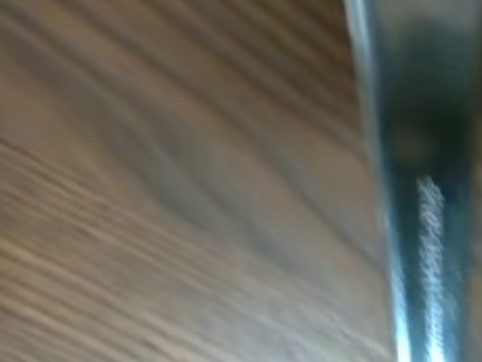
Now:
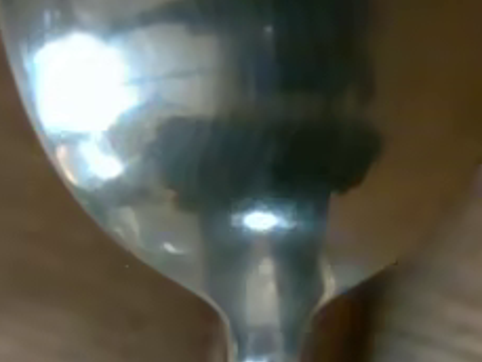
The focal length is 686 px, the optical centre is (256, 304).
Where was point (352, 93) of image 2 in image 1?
out of view
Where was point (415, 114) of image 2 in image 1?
out of view
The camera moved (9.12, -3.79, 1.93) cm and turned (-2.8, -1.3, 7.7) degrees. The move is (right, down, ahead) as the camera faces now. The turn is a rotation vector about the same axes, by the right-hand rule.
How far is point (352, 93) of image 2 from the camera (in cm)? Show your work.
Same point in image 1: out of view, so can't triangulate
Estimated depth ≈ 6.3 cm
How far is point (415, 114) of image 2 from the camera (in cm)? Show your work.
Same point in image 1: out of view, so can't triangulate
Estimated depth ≈ 6.5 cm
